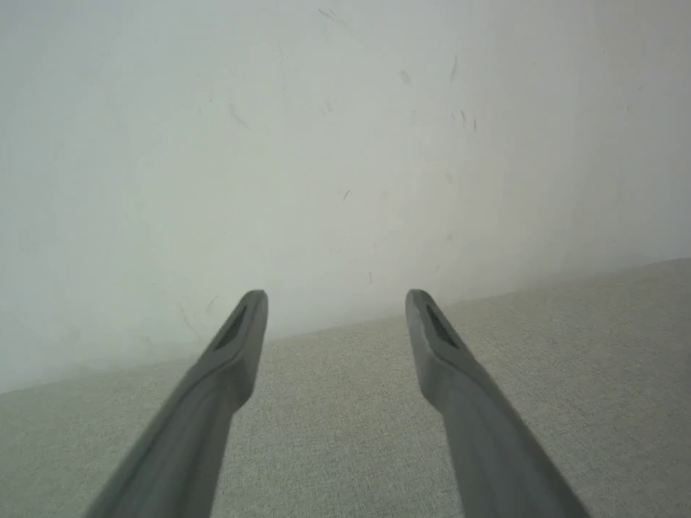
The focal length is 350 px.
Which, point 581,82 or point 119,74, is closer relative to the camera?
point 119,74

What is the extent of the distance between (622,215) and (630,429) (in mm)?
481

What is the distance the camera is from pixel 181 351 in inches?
20.34

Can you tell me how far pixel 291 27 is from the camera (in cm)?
37.2

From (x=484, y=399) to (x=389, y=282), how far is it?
471mm

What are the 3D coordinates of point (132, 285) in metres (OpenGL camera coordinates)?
(-0.276, -0.034, -0.461)

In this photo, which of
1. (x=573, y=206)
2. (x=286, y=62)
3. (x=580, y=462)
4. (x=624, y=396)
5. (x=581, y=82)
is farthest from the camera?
(x=573, y=206)

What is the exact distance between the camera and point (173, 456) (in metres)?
0.059

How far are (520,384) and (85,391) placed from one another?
15.88 inches

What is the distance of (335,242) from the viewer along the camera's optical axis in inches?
19.26

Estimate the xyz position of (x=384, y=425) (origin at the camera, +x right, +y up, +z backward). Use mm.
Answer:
(27, -119, -257)

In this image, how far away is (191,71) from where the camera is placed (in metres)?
0.372

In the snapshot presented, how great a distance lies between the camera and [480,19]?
15.93 inches

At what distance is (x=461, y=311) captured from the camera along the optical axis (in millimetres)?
393

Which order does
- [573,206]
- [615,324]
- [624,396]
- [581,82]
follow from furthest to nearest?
[573,206] > [581,82] > [615,324] > [624,396]

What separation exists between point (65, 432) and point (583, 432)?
39.9 cm

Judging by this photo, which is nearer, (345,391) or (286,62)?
(345,391)

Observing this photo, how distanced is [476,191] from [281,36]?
32.0 cm

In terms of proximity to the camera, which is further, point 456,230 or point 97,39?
point 456,230

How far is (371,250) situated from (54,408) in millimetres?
388

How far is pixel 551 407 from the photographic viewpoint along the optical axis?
252mm

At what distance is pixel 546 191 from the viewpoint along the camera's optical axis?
20.62 inches

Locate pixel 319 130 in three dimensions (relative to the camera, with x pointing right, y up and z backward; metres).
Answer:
(-0.031, 0.154, -0.422)
